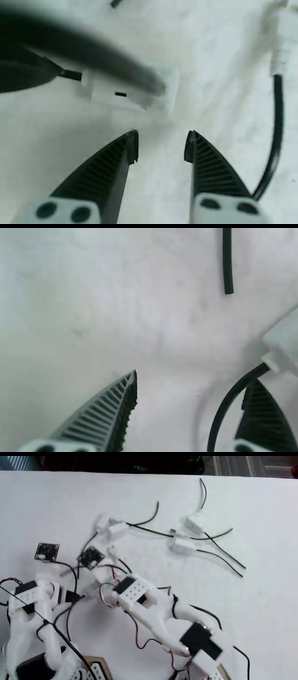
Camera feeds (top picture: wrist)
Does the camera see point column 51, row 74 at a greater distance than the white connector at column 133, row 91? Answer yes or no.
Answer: No
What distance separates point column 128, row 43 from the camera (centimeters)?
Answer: 13.1
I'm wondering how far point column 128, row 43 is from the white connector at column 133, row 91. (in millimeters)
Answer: 30
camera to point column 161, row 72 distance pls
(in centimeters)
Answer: 13.4
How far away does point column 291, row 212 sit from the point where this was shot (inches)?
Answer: 5.7
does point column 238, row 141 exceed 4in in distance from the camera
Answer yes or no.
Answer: Yes
